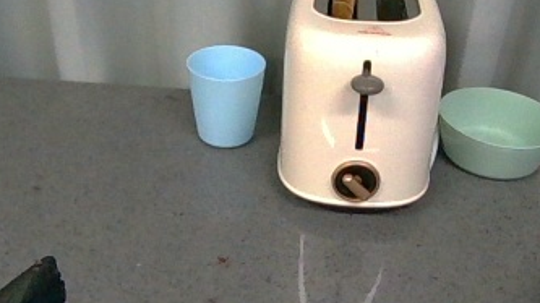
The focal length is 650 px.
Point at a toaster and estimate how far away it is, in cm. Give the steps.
Pixel: (362, 80)
Edges: (282, 79), (441, 89)
Size in the image = sqrt((441 - 282)**2 + (89 - 79)**2) = 159 px
Actual size ~ 12.7 cm
Depth = focal length * actual size / size in the image = 650 * 12.7 / 159 = 51.9 cm
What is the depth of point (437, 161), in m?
0.655
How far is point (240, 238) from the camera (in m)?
0.542
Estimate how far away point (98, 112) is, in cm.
72.2
